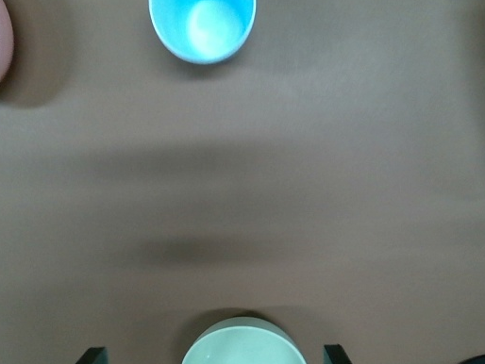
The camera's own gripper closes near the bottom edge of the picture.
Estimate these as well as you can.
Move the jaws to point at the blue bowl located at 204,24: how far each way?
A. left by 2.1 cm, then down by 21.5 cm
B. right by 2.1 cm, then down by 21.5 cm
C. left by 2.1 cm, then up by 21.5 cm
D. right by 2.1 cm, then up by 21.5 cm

C

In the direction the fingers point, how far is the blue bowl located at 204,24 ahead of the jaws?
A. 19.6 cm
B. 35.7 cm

A

